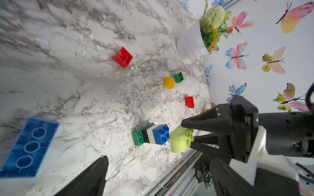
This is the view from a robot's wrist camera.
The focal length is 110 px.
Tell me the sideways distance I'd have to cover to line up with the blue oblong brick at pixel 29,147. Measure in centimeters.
left: 16.2 centimeters
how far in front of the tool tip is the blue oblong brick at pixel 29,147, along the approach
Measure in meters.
0.036 meters
